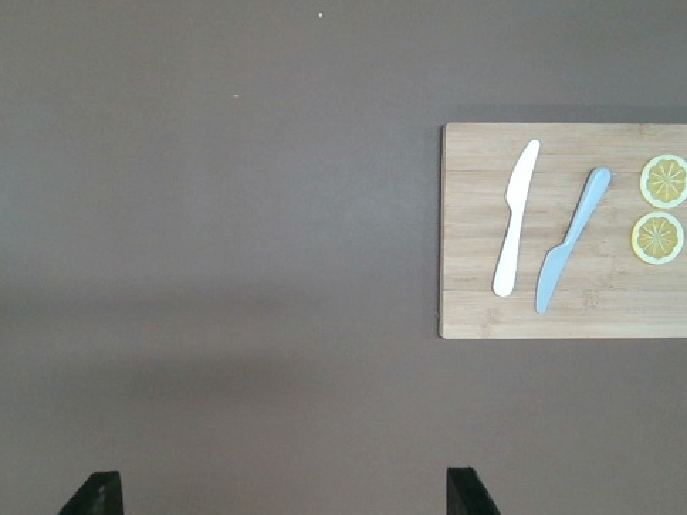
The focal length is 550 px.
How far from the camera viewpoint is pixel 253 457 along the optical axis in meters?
0.622

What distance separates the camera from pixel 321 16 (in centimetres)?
60.7

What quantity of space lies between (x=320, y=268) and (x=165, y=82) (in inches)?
10.46

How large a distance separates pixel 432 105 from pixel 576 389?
1.197ft

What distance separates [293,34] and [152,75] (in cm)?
16.0

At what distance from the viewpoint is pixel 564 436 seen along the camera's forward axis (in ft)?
2.102

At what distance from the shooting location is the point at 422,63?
2.019 ft

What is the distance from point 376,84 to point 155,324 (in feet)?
1.195

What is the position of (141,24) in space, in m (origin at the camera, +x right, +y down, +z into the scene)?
(-0.221, -0.254, 0.597)

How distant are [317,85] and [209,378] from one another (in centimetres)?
34.9

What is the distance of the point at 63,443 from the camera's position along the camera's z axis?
609 mm

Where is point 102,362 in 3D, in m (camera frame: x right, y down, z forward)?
(-0.274, 0.120, 0.608)

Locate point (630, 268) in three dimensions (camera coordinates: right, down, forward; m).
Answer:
(0.320, 0.013, 0.623)

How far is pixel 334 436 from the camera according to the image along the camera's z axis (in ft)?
2.054

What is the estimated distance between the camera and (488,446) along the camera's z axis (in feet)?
2.088

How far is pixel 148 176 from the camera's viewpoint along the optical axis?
0.604 m

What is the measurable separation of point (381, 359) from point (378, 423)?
0.246 ft

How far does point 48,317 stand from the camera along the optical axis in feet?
1.979
